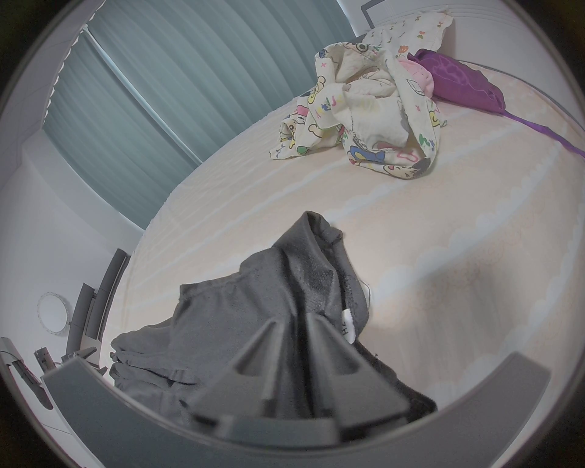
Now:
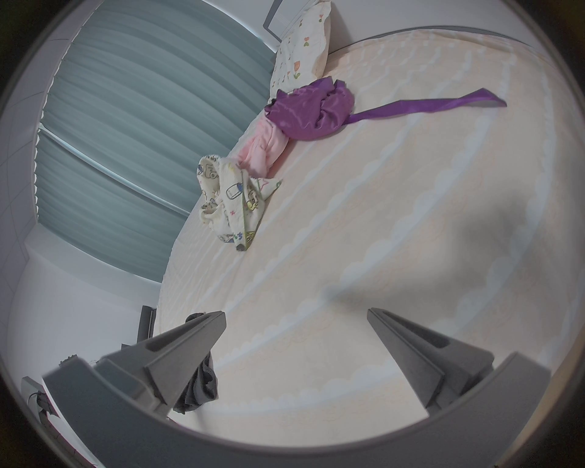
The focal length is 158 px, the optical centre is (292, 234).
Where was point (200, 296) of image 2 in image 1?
[232, 250]
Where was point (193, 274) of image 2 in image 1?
[210, 216]
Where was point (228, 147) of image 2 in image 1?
[273, 106]
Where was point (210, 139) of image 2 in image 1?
[256, 91]
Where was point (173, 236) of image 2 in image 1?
[175, 183]
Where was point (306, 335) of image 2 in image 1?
out of view
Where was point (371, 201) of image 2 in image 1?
out of view
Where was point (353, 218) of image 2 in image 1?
out of view
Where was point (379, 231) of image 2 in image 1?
out of view
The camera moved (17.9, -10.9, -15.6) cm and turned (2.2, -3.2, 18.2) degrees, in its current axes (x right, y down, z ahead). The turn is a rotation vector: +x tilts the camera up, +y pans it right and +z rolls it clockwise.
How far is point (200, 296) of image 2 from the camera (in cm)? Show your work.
Same point in image 1: (232, 250)
Lens distortion: too large to triangulate
Depth by eye ≈ 35.1 cm
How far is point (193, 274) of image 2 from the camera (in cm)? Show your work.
Same point in image 1: (210, 216)
Lens distortion: too large to triangulate
Depth by eye ≈ 47.0 cm
